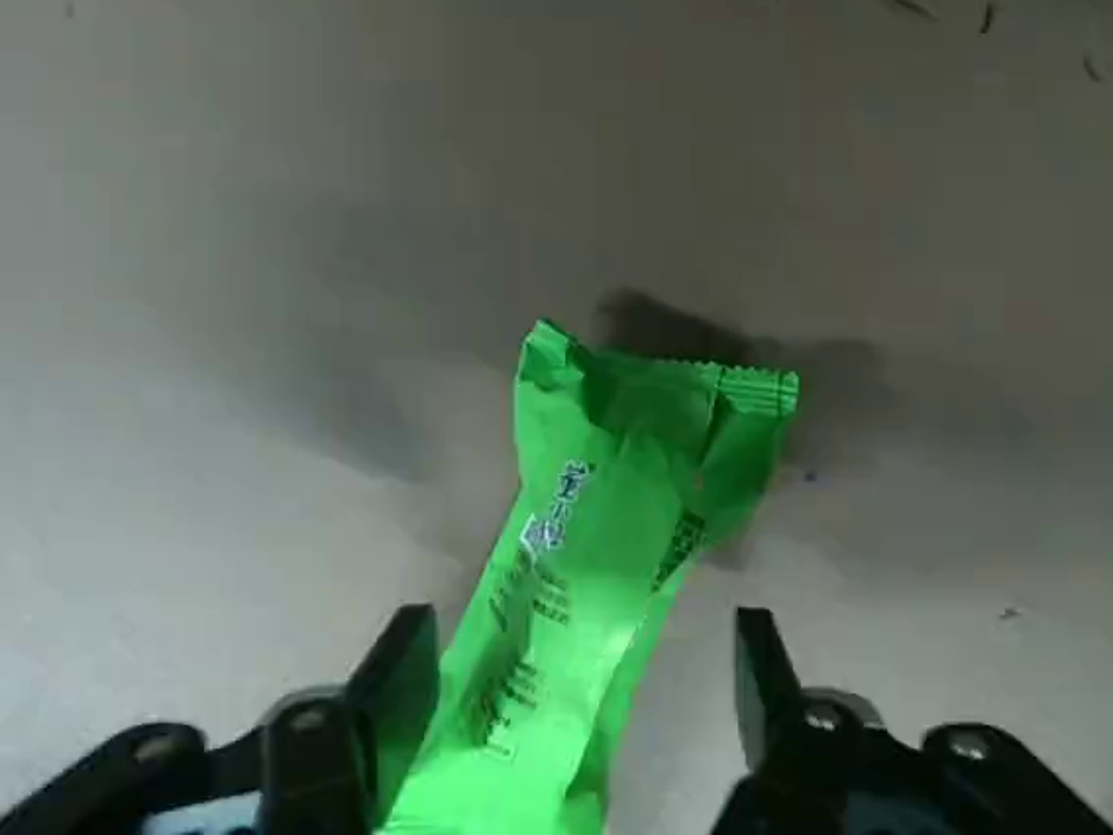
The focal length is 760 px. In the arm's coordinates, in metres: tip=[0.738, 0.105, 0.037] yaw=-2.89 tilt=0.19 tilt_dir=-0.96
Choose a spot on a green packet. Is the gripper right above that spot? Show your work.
Green packet: pixel (648, 456)
Going straight down, the gripper lands at: (589, 633)
Offset right in the image: about 0.014 m
Offset up in the image: about 0.037 m
Image right, in the arm's axes = (cos(yaw), sin(yaw)) = (cos(-2.89), sin(-2.89)) = (-0.969, -0.249)
Image up, in the arm's axes = (-sin(yaw), cos(yaw)) = (0.249, -0.969)
Move = offset right * image right + offset up * image up = 0.014 * (-0.969, -0.249) + 0.037 * (0.249, -0.969) = (-0.004, -0.039) m
Target = tip + move = (0.738, 0.105) + (-0.004, -0.039) = (0.734, 0.066) m
Distance to move = sqrt((-0.004)^2 + (-0.039)^2) = 0.039 m
Lined up (within 0.02 m)? 0.039 >= 0.02, so no
